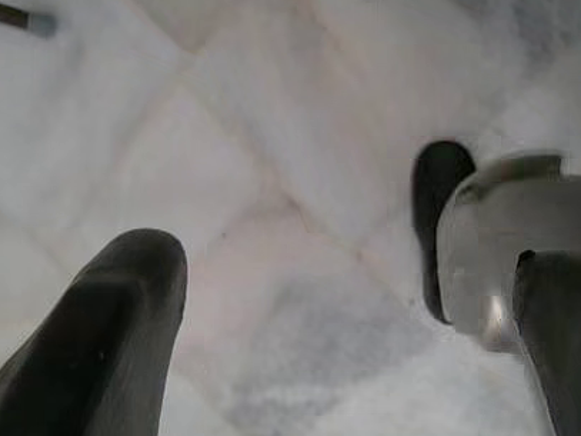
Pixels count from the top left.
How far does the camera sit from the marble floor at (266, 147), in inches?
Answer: Roughly 25.0 inches from the viewpoint.
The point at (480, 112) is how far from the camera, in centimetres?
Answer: The point at (480, 112) sits about 60.3 centimetres away.
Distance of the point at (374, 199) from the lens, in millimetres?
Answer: I'd say 630 millimetres.
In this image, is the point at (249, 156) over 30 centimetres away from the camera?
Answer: yep
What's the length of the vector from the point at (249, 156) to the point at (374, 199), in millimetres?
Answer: About 144 millimetres apart.
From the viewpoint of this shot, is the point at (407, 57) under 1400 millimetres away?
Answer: yep
